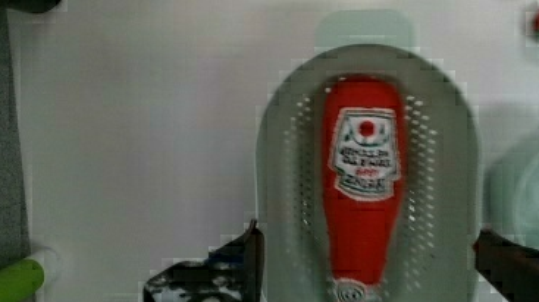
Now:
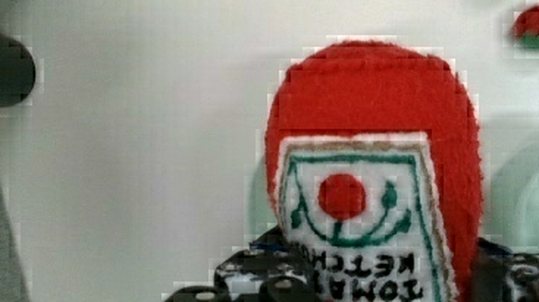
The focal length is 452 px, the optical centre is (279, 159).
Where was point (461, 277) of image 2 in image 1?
moved
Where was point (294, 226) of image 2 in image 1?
moved
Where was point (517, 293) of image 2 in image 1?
on the gripper
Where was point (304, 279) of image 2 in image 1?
on the gripper
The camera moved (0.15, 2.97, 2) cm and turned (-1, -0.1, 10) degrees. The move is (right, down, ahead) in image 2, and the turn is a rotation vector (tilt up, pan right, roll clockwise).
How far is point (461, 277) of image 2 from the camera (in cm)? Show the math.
Match in image 1: it moved, so can't triangulate
Depth by eye ≈ 13.1 cm
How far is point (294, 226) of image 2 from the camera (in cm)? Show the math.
Match in image 1: it moved, so can't triangulate
Depth by eye ≈ 13.3 cm
